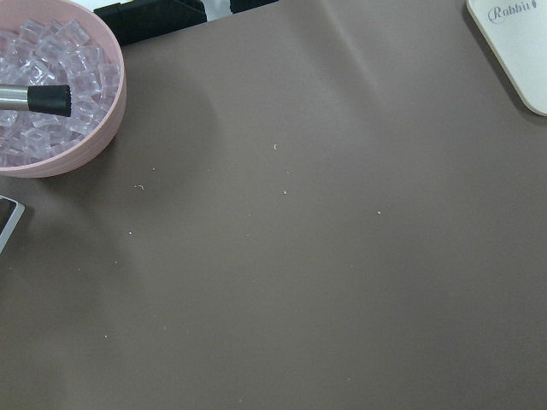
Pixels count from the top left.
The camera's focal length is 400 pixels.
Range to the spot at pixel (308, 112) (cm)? about 50.5 centimetres
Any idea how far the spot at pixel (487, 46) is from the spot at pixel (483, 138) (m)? about 0.148 metres
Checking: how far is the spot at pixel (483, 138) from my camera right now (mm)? about 514 millimetres
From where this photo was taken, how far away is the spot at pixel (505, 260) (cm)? about 46.7 centimetres
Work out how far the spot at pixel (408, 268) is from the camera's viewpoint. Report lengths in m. about 0.456 metres
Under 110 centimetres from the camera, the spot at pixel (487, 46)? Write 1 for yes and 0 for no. 1
